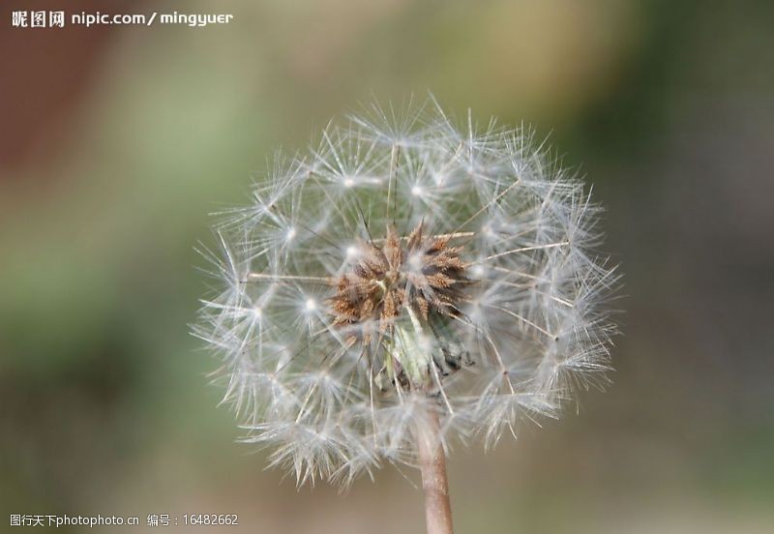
estimated depth of the white seed puff = 0.106 m
length estimate for the flower head center = 0.013 m
the flower head center distance from viewpoint = 0.107 m
the white seed puff_width = 0.039 m
